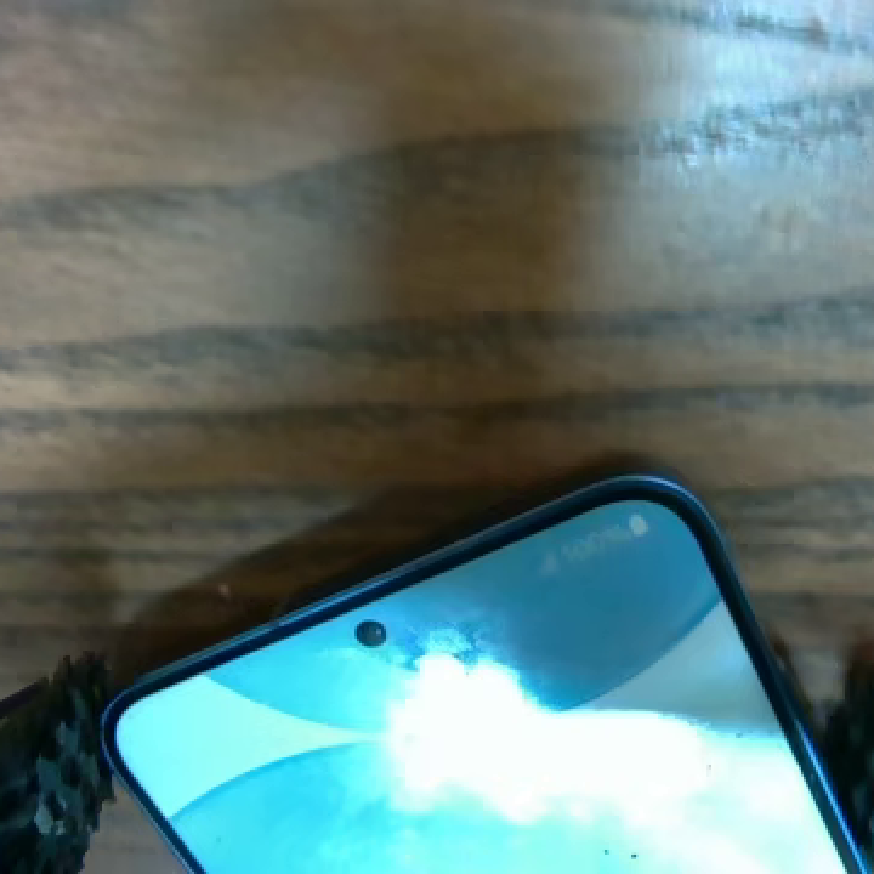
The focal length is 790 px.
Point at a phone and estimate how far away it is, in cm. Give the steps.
Position in the image: (518, 712)
Endpoints: (154, 673), (780, 673)
Size in the image = 780 - 154 = 626 px
Actual size ≈ 7.2 cm
Depth = focal length · actual size / size in the image = 790 · 7.2 / 626 = 9.1 cm
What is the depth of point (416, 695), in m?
0.090
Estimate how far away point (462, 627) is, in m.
0.087
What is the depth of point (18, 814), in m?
0.082
